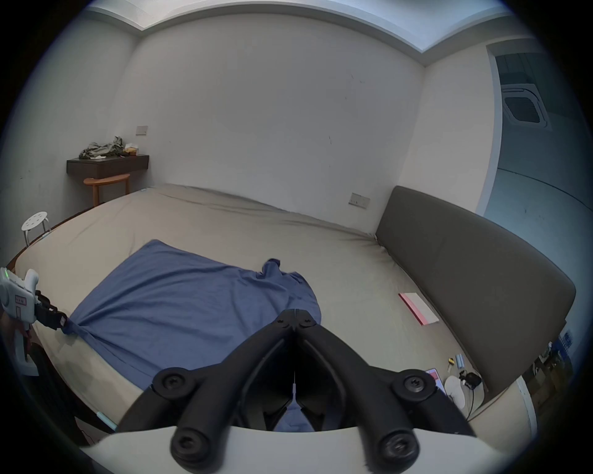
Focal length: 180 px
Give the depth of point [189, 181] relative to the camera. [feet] 4.3 feet
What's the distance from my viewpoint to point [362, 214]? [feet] 4.7 feet
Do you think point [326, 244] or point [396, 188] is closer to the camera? point [326, 244]
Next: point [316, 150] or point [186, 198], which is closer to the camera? point [186, 198]
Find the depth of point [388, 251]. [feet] 3.9 feet
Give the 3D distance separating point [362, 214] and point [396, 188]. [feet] 1.2 feet
